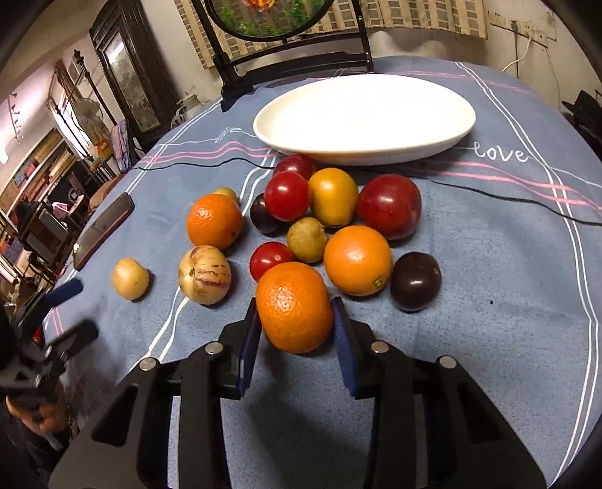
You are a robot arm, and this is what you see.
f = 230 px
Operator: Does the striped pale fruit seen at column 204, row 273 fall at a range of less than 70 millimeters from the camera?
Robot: No
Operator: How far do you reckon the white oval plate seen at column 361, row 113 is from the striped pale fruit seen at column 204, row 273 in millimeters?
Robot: About 258 millimeters apart.
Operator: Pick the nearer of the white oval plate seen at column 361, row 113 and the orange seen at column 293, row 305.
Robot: The orange, I think.
